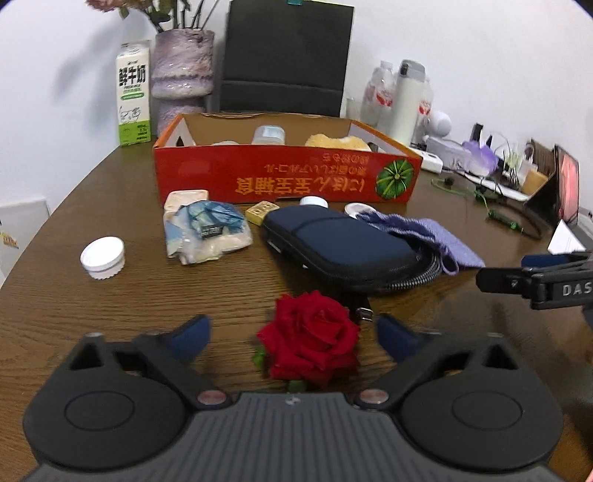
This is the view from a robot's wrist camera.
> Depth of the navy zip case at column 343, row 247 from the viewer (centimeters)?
Roughly 17.1 centimeters.
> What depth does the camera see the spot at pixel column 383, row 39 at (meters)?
It's about 0.537 meters away.
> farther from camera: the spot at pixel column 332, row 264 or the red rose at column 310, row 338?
The farther one is the spot at pixel column 332, row 264.
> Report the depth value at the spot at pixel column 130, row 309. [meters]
Around 0.171 meters.
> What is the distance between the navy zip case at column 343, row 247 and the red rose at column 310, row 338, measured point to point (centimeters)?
Best guess: 6.7 centimeters.
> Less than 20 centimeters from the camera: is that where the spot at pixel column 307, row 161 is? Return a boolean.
False
